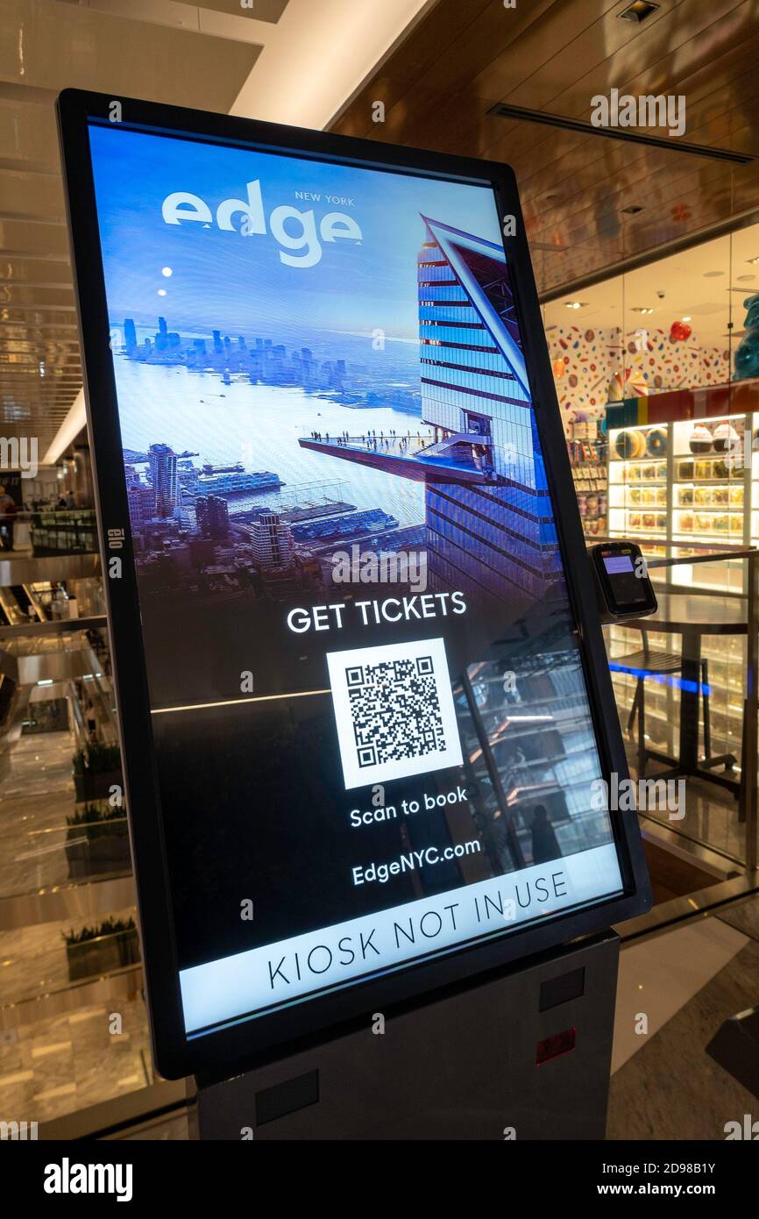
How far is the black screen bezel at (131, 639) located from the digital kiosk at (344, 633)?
~0.3 meters
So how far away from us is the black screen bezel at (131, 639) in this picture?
Approximately 1.2 meters.
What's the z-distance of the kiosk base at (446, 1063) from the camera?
Close to 1.3 meters.
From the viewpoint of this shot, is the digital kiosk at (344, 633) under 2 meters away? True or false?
true
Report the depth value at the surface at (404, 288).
The camera is 1.4 meters from the surface at (404, 288).
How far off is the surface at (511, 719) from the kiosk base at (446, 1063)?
I get 0.5 meters.
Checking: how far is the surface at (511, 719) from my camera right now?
I'd estimate 1.4 meters.
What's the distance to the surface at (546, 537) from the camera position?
1.5 meters or so.
